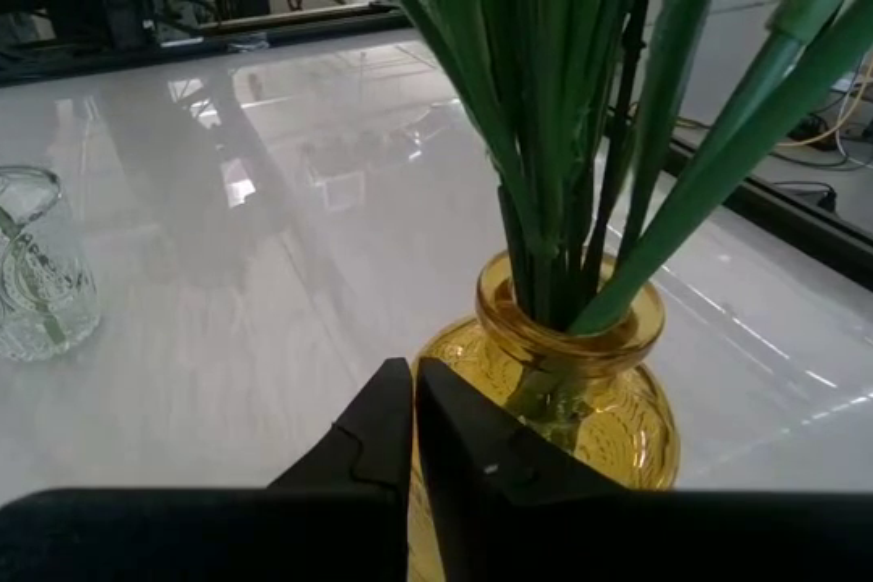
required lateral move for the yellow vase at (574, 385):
Right.
